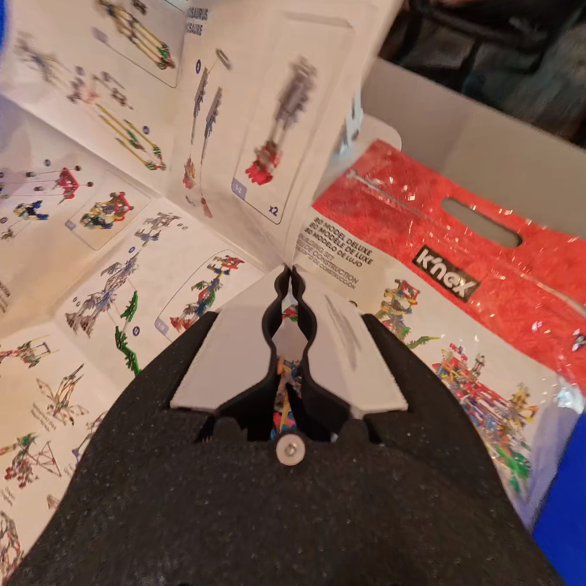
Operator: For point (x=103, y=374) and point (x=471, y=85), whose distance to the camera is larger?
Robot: point (x=471, y=85)
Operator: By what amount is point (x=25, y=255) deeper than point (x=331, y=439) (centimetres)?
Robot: 6.4 cm
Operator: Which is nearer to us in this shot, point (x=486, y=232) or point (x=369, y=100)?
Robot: point (x=486, y=232)
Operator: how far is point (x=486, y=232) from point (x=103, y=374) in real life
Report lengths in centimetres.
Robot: 33.4 cm
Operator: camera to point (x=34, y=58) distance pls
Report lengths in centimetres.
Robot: 22.1 cm
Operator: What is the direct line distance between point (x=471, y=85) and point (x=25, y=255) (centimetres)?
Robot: 162.4 cm
